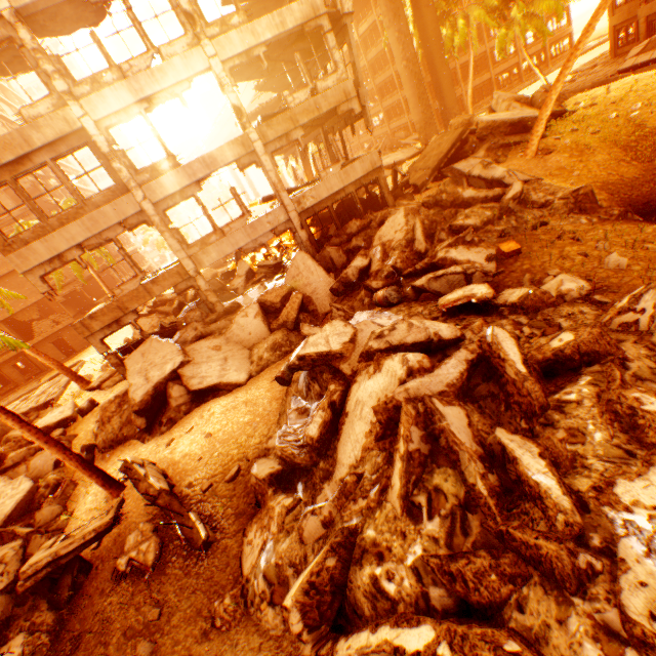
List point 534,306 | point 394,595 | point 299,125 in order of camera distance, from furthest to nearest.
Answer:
point 299,125 > point 534,306 > point 394,595

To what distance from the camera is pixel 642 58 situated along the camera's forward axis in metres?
22.2

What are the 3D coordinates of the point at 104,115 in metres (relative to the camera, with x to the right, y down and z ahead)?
(-7.78, -7.39, 11.40)

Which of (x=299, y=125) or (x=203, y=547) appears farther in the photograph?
(x=299, y=125)

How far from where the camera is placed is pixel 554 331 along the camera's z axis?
240 inches

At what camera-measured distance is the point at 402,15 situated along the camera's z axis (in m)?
25.9

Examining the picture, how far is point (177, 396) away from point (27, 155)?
9559mm

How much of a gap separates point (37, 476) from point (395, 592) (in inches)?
603

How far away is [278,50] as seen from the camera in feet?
48.2

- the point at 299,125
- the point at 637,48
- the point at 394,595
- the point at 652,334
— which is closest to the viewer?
the point at 394,595

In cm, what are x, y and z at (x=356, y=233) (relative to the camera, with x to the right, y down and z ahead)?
(130, -438, 1514)

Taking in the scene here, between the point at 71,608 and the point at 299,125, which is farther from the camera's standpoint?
the point at 299,125

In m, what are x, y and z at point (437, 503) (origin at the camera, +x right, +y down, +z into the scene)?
(1.38, 2.22, 4.15)

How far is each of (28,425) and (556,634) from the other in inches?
472

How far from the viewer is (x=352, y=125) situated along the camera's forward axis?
1667cm

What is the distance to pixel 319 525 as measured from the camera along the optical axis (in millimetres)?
5281

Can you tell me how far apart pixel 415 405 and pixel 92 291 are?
1843 inches

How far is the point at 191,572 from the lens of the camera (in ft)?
22.0

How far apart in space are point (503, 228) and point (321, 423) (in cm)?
826

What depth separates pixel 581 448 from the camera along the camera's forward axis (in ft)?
13.3

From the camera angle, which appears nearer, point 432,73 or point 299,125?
point 299,125

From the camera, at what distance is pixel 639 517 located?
3.12 m

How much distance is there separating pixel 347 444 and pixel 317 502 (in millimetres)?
1189
